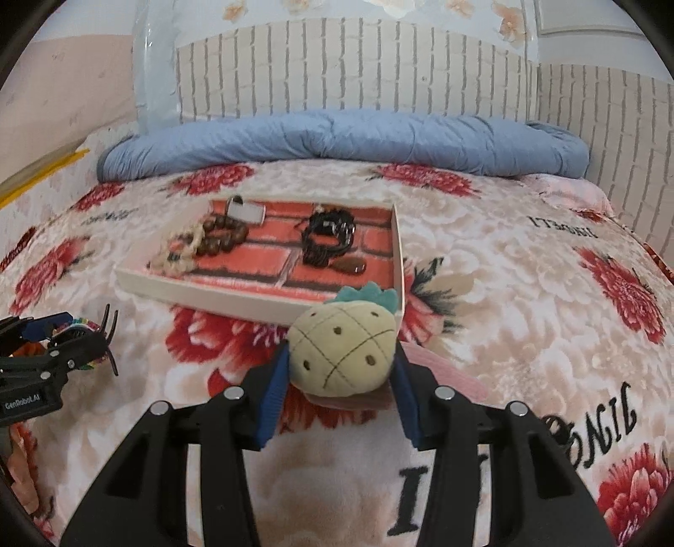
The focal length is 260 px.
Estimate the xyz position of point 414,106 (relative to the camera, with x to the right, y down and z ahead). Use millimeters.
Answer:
(348, -773, 963)

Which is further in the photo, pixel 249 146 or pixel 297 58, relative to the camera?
pixel 297 58

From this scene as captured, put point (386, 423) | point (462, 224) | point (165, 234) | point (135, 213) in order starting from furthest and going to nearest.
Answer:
point (135, 213)
point (462, 224)
point (165, 234)
point (386, 423)

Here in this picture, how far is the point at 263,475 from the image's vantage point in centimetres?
12.3

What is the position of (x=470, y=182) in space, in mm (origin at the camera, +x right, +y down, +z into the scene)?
(367, -259, 620)

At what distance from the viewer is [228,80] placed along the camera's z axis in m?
0.879

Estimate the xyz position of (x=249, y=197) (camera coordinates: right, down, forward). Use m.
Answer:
(-0.149, -0.134, 0.408)

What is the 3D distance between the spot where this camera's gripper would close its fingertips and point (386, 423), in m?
0.079

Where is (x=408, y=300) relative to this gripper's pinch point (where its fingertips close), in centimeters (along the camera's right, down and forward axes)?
(7.2, -1.1, 13.2)

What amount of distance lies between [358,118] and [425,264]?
64.5 cm

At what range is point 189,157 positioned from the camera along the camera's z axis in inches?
27.27

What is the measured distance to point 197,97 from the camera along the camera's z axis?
2.988ft

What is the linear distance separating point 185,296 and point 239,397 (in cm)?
19.2

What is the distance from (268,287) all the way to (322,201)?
191 millimetres

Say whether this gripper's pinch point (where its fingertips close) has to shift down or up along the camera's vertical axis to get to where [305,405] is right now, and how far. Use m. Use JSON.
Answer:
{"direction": "down", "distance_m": 0.056}

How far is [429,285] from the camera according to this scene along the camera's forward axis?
0.278 m

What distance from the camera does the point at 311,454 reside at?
0.139m

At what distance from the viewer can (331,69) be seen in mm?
871

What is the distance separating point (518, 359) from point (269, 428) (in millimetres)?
225

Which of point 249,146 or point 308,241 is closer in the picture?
point 308,241

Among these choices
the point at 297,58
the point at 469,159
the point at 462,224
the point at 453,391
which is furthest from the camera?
the point at 297,58

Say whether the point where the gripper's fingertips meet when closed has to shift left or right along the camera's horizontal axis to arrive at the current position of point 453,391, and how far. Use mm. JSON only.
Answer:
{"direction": "right", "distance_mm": 37}

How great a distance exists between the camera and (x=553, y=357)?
17.9 cm

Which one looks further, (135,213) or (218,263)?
(135,213)

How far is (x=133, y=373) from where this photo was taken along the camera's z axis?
169 mm

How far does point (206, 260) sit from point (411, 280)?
25.2cm

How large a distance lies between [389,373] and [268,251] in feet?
0.825
